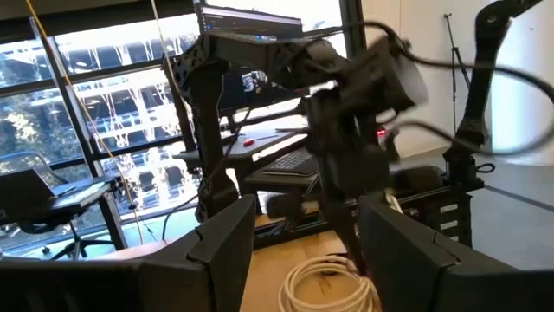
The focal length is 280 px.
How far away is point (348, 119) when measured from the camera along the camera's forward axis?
1.027 feet

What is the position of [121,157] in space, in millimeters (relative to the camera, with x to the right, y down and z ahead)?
(-1783, -17, 3141)

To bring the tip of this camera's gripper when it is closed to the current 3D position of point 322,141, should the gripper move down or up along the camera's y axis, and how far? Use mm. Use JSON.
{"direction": "up", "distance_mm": 38}

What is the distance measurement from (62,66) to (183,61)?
3.265 m

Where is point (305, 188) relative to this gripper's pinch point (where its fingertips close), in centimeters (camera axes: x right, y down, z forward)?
(6.4, 6.4, 67.6)

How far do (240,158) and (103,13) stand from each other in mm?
2899

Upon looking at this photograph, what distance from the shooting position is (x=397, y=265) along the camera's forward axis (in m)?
0.075

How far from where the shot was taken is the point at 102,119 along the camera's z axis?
10.015 ft

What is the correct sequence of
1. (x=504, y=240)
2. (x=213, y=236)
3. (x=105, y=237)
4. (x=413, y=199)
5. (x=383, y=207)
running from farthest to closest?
(x=105, y=237)
(x=504, y=240)
(x=413, y=199)
(x=383, y=207)
(x=213, y=236)

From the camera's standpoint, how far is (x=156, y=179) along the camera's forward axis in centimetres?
323.9

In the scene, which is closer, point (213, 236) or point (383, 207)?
point (213, 236)

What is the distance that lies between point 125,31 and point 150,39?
24.6cm

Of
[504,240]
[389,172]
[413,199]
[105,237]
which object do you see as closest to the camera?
[389,172]

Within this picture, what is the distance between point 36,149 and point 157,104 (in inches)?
53.04

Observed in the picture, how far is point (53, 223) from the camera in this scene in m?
2.332

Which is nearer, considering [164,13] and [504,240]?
[504,240]

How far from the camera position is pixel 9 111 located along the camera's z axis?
2857 millimetres

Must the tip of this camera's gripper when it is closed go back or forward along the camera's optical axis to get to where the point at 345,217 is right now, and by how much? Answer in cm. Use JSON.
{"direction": "forward", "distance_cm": 19.9}

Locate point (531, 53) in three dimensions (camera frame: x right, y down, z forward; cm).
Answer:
(231.2, -96.9, 255.1)

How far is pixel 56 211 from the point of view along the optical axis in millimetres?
1629

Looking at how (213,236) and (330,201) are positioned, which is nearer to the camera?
(213,236)

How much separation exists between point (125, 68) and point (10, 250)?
2176 mm

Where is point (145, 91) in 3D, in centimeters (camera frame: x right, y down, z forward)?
(-148.0, -74.4, 308.3)

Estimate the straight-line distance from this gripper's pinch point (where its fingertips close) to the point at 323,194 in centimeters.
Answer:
20.6

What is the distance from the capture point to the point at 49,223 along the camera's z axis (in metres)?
2.330

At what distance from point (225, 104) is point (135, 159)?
2622mm

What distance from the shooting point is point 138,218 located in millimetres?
2905
